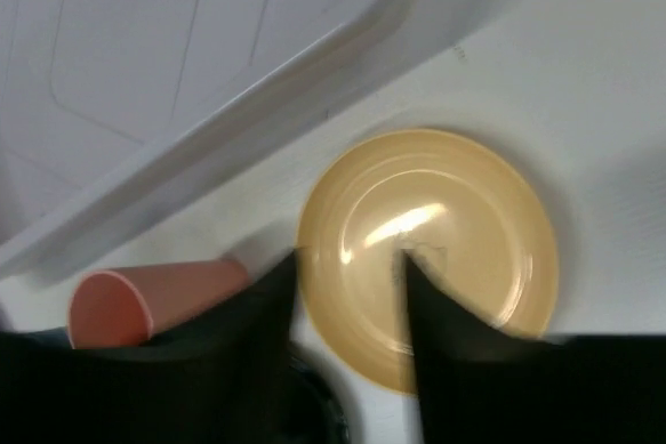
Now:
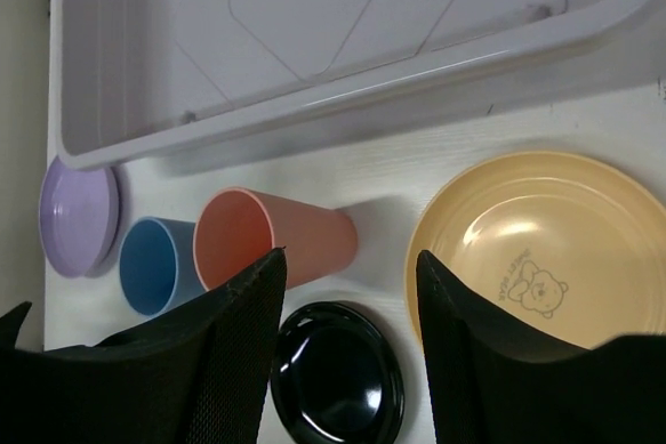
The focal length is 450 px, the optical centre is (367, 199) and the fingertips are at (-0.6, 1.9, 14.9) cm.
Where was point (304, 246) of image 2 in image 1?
[187, 304]
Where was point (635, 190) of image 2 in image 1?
[465, 144]
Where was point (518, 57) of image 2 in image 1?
[314, 56]
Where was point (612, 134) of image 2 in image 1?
[434, 101]
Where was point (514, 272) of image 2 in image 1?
[397, 254]
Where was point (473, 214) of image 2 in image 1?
[343, 214]
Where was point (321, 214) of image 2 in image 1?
[203, 266]
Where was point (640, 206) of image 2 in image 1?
[475, 157]
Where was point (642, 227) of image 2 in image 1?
[484, 176]
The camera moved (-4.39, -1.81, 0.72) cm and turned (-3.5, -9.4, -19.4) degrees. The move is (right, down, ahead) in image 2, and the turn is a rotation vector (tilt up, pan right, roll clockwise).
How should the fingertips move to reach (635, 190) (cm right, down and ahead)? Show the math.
In image 1: (465, 144)
Lens distortion: small
With the camera's turn undone = (465, 144) rotated by (3.5, 9.4, 19.4) degrees = (564, 164)
Shift in x = 564 - 635 = -71 px
Pixels from centre = 564 - 367 = 197 px
Depth = (focal length × move right - pixels from centre × move ahead) / shift = (450 × (-4.39) - 197 × 0.72) / (-71) = (-1975.5 - 141.84) / (-71) = -2117.34 / (-71) = 29.8 cm
Right of the camera ≈ 17.9 cm
Down from the camera ≈ -0.7 cm
From the fingertips = (right, down, depth) - fingertips = (17.9, -0.7, 29.8) - (-0.6, 1.9, 14.9) = (18.5, -2.6, 14.9) cm
Is that point where the fingertips would close? no
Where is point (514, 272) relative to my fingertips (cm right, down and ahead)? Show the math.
In image 1: (397, 254)
Lens distortion: small
With the camera's turn undone = (397, 254) rotated by (3.5, 9.4, 19.4) degrees = (455, 247)
Shift in x = 455 - 514 = -59 px
Pixels from centre = 455 - 367 = 88 px
Depth = (focal length × move right - pixels from centre × move ahead) / shift = (450 × (-4.39) - 88 × 0.72) / (-59) = (-1975.5 - 63.36) / (-59) = -2038.86 / (-59) = 34.6 cm
Right of the camera = (x - centre x) × depth / focal length = (514 - 367) × 34.6 / 450 = 11.3 cm
Down from the camera = (y - centre y) × depth / focal length = (272 - 199) × 34.6 / 450 = 5.6 cm
From the fingertips = (right, down, depth) - fingertips = (11.3, 5.6, 34.6) - (-0.6, 1.9, 14.9) = (11.9, 3.7, 19.7) cm
Is that point where the fingertips would close? no
